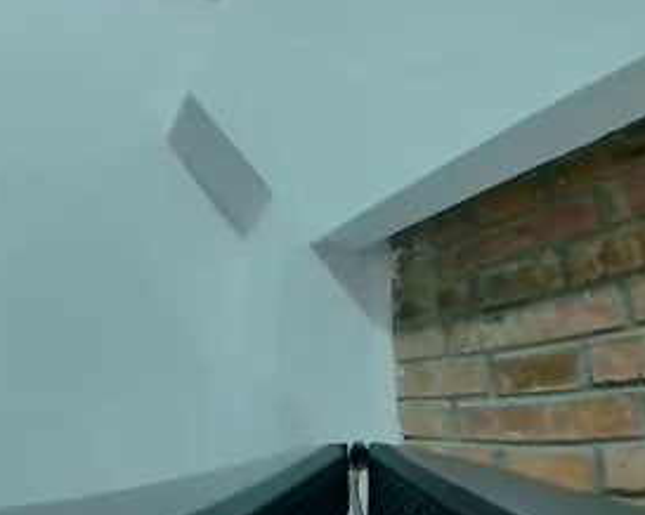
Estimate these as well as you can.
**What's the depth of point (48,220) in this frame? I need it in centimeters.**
47.3

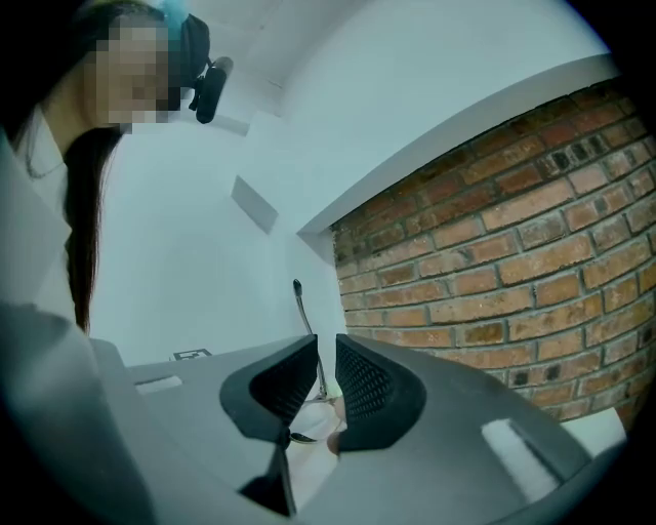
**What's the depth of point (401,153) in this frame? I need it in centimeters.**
26.3

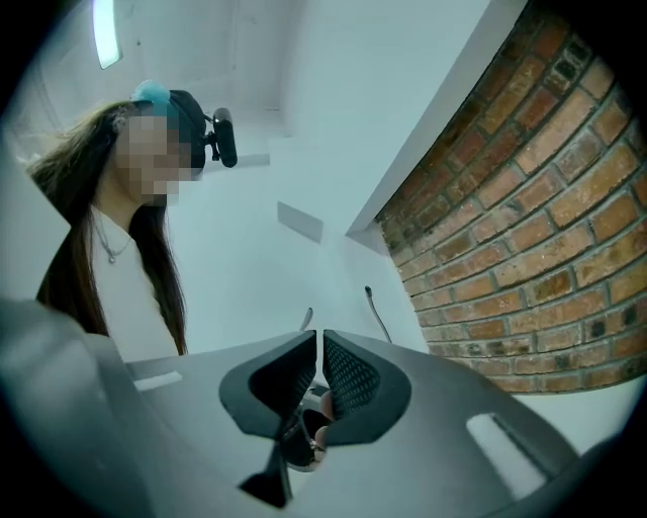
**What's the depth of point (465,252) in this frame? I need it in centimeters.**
30.8

